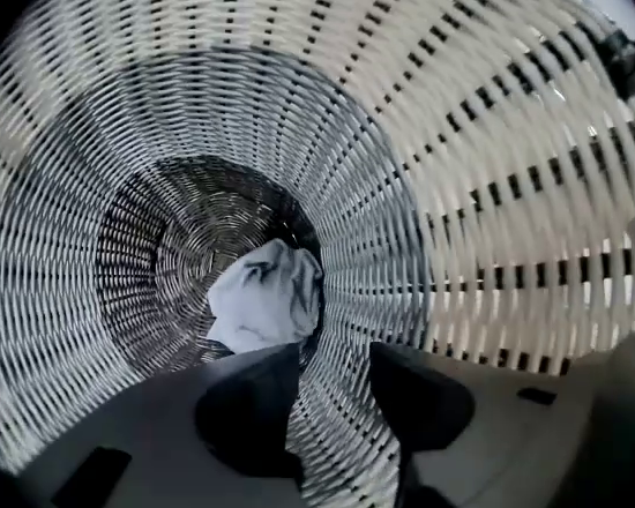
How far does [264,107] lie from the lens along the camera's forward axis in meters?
0.140

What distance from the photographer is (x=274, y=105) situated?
135 mm

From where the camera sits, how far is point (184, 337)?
22.4 cm

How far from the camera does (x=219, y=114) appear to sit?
14.9 cm

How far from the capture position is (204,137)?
17.7cm

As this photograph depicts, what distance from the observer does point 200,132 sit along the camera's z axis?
16.8 centimetres
